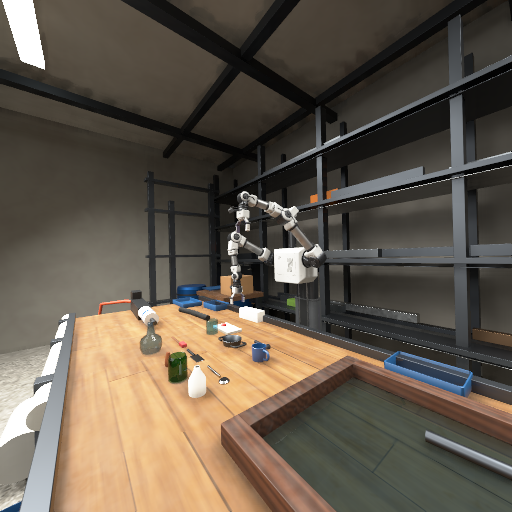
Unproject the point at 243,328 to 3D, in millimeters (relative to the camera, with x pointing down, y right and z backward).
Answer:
(449, -77, -1383)

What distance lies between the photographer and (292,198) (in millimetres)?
3993

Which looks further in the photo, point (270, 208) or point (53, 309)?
point (53, 309)

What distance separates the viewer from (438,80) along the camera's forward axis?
2344 millimetres

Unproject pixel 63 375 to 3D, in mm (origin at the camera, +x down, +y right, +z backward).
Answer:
(421, -679, -787)

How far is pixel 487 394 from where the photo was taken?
2.219 ft

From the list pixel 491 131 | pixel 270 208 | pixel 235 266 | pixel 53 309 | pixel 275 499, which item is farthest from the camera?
pixel 53 309

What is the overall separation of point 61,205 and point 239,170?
135.80 inches

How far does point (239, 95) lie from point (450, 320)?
3691 mm

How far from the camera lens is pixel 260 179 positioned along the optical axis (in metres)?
3.386

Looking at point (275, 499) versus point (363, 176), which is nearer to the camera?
point (275, 499)

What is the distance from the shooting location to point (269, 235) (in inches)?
177.16

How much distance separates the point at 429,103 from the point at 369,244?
1586 mm

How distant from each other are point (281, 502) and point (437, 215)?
287.4 centimetres

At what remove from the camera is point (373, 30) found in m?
2.197

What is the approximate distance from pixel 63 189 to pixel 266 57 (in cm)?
355.3

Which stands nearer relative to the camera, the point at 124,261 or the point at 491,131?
the point at 491,131

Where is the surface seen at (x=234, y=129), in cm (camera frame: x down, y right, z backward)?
(-217.9, -37.0, -384.6)

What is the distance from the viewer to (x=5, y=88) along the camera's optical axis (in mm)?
2821

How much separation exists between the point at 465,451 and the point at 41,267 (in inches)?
185.71

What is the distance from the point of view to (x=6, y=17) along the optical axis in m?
2.004

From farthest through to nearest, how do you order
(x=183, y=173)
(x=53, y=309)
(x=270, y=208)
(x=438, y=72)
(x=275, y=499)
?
(x=183, y=173), (x=53, y=309), (x=438, y=72), (x=270, y=208), (x=275, y=499)

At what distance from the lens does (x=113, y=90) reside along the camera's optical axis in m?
2.897
